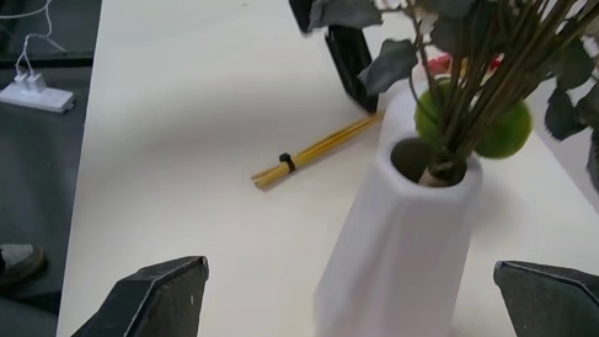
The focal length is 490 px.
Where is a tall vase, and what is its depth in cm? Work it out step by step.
Location: (386, 292)
Edge pixels: (343, 227), (461, 273)
Span in the image = sqrt((461 - 343)^2 + (273 - 227)^2) = 127 px
Real span ≈ 5.7 cm
Depth = focal length * real span / span in the image = 490 * 5.7 / 127 = 22.0 cm
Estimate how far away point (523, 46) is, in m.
0.148
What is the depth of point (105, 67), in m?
0.461
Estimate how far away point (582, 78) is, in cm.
15.6
